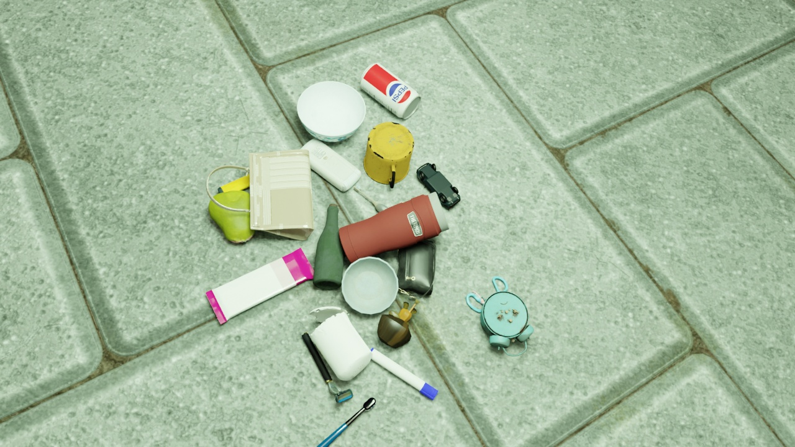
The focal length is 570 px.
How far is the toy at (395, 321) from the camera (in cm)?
105.4
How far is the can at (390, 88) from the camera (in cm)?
128.7
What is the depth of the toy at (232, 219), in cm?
111.2
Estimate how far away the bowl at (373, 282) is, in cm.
108.0
